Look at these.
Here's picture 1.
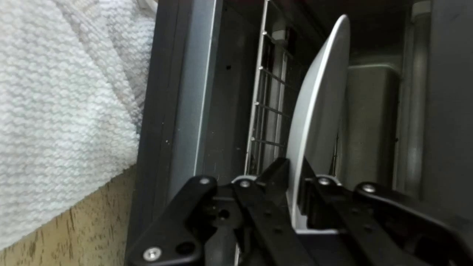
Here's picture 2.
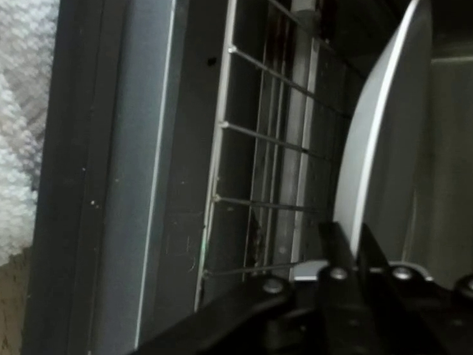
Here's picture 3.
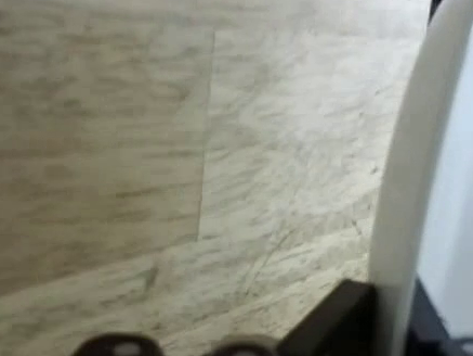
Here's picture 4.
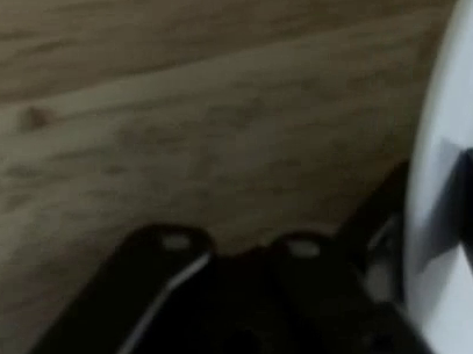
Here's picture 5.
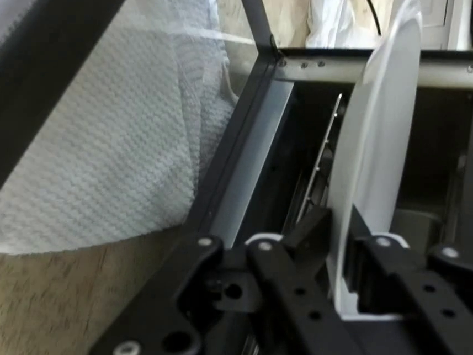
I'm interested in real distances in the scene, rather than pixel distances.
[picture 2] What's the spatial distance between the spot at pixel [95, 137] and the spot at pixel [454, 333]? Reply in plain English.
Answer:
Straight-line distance, the spot at pixel [95, 137] to the spot at pixel [454, 333]: 5.5 in.
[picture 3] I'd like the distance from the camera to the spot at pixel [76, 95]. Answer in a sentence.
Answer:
Measured from the camera, the spot at pixel [76, 95] is 7.6 in away.
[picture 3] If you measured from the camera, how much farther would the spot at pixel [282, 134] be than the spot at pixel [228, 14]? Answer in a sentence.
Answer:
How much farther the spot at pixel [282, 134] is than the spot at pixel [228, 14] from the camera: 1.6 in.
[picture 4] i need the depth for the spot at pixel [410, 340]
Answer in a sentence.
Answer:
The distance from the camera to the spot at pixel [410, 340] is 3.9 in.
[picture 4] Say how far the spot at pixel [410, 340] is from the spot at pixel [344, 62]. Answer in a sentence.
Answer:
distance from the spot at pixel [410, 340] to the spot at pixel [344, 62] is roughly 2.6 in
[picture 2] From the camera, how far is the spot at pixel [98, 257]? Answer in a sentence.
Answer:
From the lens, the spot at pixel [98, 257] is about 7.3 in away.
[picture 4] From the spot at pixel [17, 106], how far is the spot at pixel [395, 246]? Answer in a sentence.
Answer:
Measured point to point, the spot at pixel [17, 106] and the spot at pixel [395, 246] are 2.3 in apart.
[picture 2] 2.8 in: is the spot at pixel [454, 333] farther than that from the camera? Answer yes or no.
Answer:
yes
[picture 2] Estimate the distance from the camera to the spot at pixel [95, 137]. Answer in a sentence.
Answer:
In camera coordinates, the spot at pixel [95, 137] has a depth of 7.1 in.
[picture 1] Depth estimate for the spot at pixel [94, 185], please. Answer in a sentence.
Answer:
As far as I can tell, the spot at pixel [94, 185] is 6.4 in from the camera.
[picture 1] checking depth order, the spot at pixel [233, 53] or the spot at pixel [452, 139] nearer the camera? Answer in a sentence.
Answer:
Between the spot at pixel [233, 53] and the spot at pixel [452, 139], the one more in the foreground is the spot at pixel [452, 139].
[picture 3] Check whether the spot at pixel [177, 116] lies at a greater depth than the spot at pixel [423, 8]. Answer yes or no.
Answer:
no
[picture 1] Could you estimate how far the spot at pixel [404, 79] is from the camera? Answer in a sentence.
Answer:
The distance from the camera to the spot at pixel [404, 79] is 8.5 in.
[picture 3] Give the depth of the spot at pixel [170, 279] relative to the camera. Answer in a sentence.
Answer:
In camera coordinates, the spot at pixel [170, 279] has a depth of 9.5 in.
